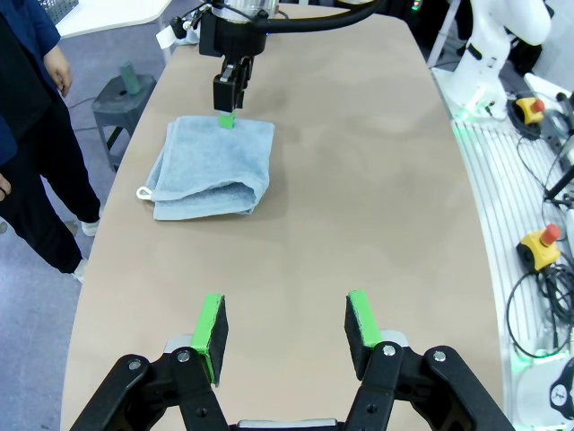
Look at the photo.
Farther one, the surface at (392, 74) or the surface at (177, 365)? Answer in JSON.
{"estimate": "surface at (392, 74)"}
I need the actual distance from the surface at (481, 89) to the surface at (232, 17), not the on-screen one. Use inches. Answer in JSON.
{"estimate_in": 28.4}
What's the z-distance of the surface at (251, 154) from the camera, in inches? Answer in JSON.
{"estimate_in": 20.0}
Does the surface at (232, 17) lie beyond 8 inches of the camera? Answer in JSON.
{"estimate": true}
closest to cam between the surface at (311, 199) and the surface at (481, 89)? Answer in JSON.
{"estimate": "surface at (311, 199)"}
Depth to the surface at (158, 196), please. Use inches. Answer in JSON.
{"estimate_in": 18.1}
Could you work out the distance between the surface at (311, 199) and the surface at (392, 74), in inches? Answer in JSON.
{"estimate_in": 15.5}
